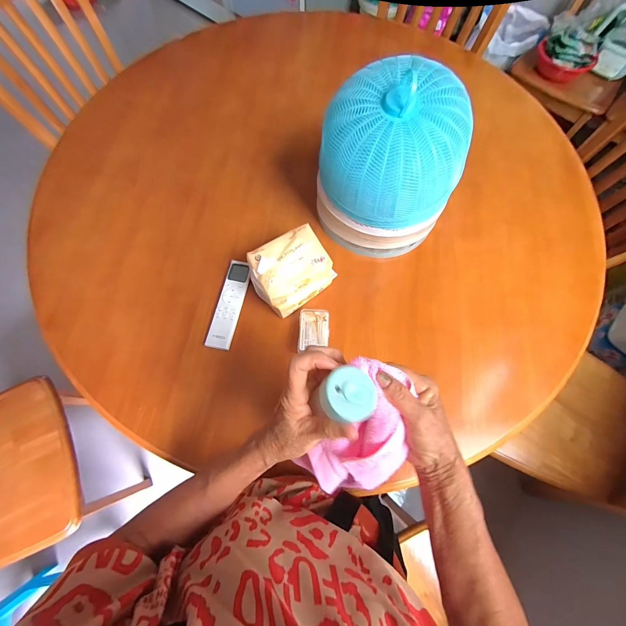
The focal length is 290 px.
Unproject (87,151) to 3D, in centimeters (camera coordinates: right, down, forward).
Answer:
(-50.6, -36.0, 66.0)

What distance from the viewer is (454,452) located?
0.895 feet

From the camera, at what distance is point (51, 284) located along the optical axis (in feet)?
1.854

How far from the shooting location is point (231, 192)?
636 millimetres

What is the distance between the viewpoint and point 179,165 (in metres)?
0.644

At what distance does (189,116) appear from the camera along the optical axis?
694 millimetres

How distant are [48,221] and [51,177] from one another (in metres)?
0.126

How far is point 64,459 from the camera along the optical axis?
739mm

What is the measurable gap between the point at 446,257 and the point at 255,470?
20.24 inches

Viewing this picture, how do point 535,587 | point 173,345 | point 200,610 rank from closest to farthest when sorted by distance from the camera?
point 200,610 < point 173,345 < point 535,587

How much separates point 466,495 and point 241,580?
209 mm

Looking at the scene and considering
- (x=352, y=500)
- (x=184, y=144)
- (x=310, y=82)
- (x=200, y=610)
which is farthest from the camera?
(x=310, y=82)

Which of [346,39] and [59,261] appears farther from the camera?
[346,39]

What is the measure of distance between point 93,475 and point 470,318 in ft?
4.026

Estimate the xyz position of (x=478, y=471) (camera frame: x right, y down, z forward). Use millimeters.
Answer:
(730, 706, 1280)

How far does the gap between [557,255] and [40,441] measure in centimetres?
130.2

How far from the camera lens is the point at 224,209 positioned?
62.3 centimetres

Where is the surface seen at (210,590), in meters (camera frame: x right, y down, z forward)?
(-0.080, 0.218, 0.219)

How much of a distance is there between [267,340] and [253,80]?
64.2 cm

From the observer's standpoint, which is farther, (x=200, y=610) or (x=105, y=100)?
(x=105, y=100)

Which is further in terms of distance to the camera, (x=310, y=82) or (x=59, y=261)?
(x=310, y=82)

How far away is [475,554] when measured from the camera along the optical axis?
26.3cm

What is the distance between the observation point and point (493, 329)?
1.790ft
